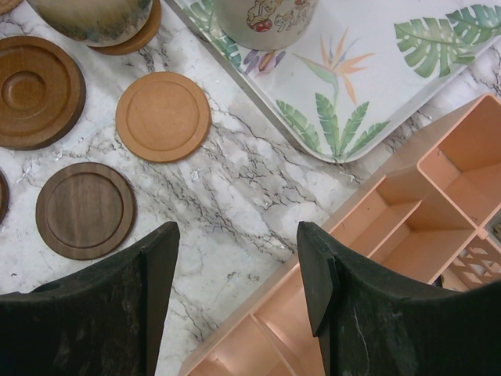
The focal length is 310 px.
- Would you mind estimating how wide the coaster at column 162, row 110 is? Measure in centimetres.
- Looks like 8.9 cm.
